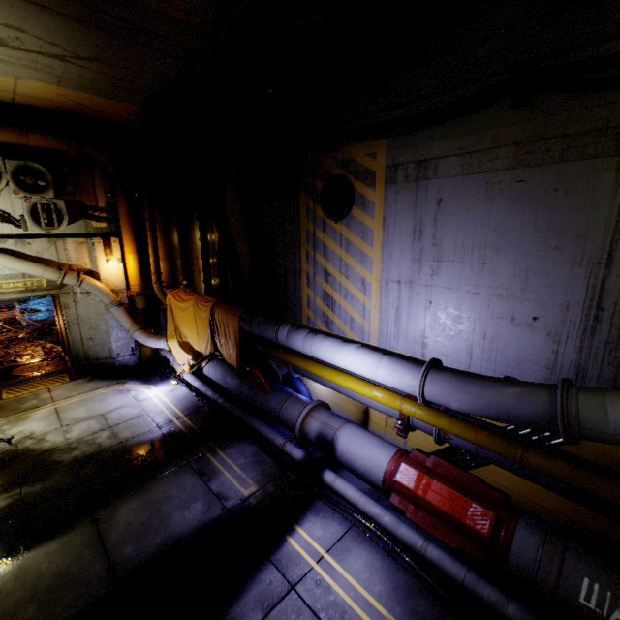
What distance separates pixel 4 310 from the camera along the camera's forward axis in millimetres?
16547

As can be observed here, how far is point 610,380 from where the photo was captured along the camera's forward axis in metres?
3.60

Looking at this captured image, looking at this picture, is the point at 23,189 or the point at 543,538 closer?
the point at 543,538

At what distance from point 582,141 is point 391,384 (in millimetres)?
3556

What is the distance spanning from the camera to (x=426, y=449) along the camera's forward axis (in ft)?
18.1

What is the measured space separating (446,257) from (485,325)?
1139 mm

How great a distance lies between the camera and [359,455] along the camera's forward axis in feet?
16.5

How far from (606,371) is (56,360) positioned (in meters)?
13.6

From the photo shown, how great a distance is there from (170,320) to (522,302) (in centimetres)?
859

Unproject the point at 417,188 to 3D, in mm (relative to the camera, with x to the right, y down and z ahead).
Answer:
(1659, -1884, 4805)

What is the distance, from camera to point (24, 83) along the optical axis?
6.36 m

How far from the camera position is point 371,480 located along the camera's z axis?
484cm

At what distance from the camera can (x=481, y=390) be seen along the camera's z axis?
3516mm

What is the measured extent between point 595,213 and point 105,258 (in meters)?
10.8

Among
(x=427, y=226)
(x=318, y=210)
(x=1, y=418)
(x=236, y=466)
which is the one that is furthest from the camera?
(x=1, y=418)

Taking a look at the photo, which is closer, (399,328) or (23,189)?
(399,328)

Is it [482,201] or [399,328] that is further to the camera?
[399,328]

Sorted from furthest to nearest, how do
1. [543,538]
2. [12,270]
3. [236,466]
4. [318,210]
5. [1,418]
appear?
[12,270]
[1,418]
[318,210]
[236,466]
[543,538]

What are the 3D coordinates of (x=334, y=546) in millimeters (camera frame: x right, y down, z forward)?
(336, 3220, 4215)

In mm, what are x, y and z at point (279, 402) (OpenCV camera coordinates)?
(-641, 1942, 6508)

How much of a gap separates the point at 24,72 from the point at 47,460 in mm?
7406

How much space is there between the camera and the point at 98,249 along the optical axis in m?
8.91

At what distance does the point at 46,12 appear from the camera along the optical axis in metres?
4.32
